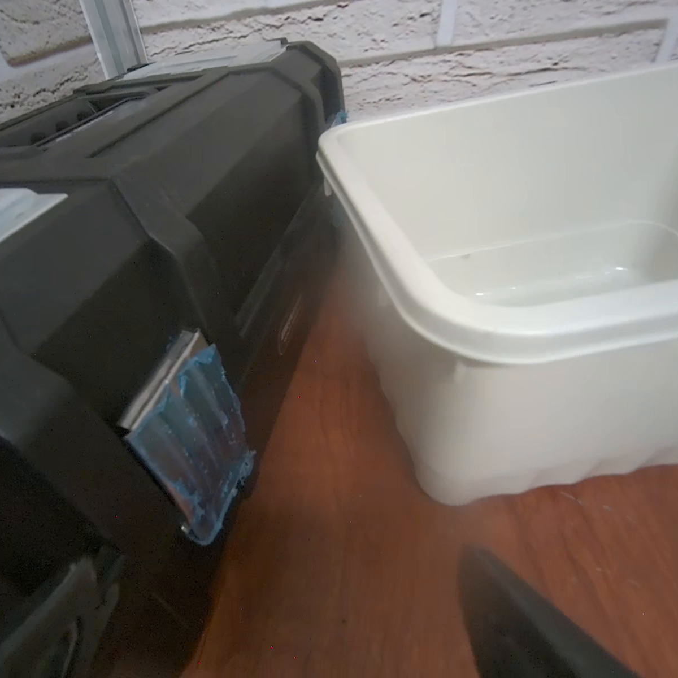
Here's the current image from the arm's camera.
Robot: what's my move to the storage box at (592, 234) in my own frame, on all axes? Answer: right: 10.5 in, up: 0.9 in, forward: 10.8 in
